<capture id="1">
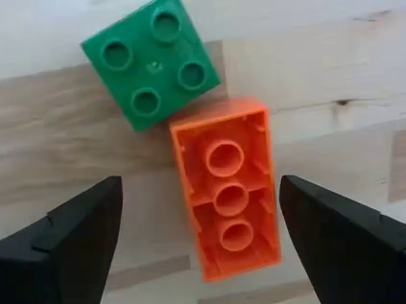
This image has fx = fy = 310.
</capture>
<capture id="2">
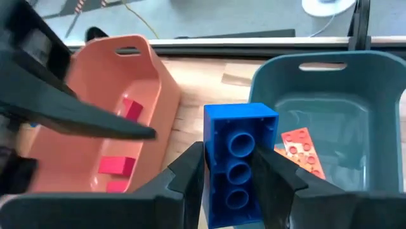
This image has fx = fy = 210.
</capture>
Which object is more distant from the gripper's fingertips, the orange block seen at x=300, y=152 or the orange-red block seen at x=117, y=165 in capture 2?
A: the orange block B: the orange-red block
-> B
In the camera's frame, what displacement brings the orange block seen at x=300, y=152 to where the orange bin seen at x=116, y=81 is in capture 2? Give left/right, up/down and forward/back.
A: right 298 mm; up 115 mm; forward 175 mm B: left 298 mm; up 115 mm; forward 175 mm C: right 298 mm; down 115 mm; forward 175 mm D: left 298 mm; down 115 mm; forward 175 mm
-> B
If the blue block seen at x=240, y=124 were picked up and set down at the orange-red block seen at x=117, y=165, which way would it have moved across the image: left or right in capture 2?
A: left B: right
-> A
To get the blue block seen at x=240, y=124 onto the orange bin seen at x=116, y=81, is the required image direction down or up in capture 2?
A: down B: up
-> B
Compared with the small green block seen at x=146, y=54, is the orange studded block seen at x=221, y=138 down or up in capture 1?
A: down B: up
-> A
